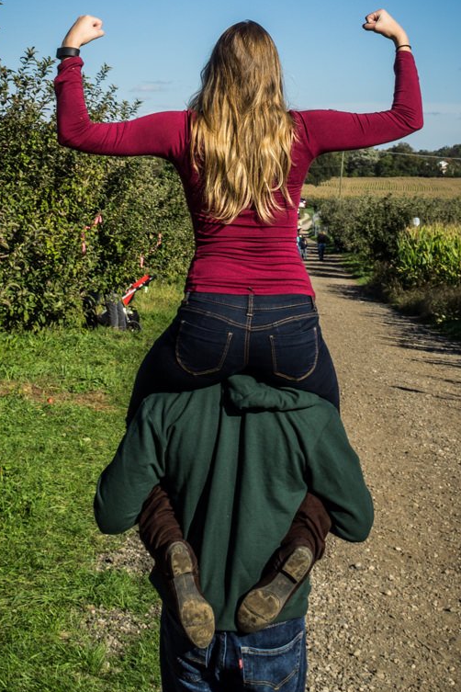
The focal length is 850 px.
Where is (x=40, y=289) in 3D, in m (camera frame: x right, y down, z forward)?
(-2.14, -0.64, 9.56)

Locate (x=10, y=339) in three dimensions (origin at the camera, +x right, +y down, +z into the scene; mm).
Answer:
(-2609, -76, 10053)

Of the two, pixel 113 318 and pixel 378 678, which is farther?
pixel 113 318

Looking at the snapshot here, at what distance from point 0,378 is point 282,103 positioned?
7.12 metres

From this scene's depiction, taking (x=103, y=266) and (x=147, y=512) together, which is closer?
(x=147, y=512)

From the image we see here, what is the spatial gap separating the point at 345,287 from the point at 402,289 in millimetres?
4612

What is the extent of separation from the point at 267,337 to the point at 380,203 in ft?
115

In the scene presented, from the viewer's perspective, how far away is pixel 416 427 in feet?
28.2

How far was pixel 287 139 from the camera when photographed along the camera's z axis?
75.5 inches

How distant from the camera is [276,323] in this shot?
5.93 ft

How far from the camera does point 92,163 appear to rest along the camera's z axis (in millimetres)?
10616

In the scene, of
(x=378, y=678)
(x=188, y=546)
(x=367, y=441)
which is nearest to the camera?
(x=188, y=546)

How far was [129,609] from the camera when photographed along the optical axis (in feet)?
13.6

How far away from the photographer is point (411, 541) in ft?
17.9

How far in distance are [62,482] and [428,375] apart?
7236 millimetres

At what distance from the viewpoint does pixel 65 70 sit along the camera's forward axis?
2071 millimetres

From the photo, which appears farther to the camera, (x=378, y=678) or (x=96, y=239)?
(x=96, y=239)

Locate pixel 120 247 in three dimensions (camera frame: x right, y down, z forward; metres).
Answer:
(-1.55, -1.38, 11.95)

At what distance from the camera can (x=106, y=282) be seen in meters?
11.6

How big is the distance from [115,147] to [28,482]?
4.03 meters

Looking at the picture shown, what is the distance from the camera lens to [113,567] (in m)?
4.64

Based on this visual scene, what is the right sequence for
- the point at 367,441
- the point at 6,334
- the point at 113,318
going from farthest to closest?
1. the point at 113,318
2. the point at 6,334
3. the point at 367,441

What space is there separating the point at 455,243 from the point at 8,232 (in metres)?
16.8
